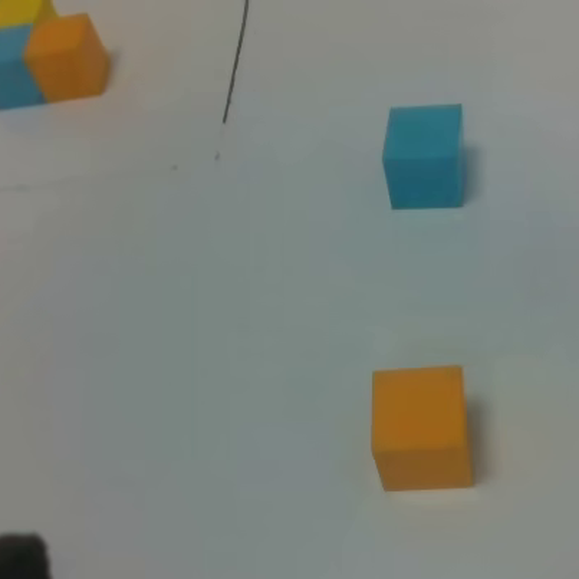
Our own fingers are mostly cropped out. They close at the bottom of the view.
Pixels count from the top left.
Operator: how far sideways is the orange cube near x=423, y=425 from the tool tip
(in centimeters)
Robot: 3.7 centimeters right
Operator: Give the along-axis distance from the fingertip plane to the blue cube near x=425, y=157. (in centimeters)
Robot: 36.0 centimeters
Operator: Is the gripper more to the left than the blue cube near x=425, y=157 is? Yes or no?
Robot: Yes
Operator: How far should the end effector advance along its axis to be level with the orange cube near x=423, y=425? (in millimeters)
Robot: 223 millimeters
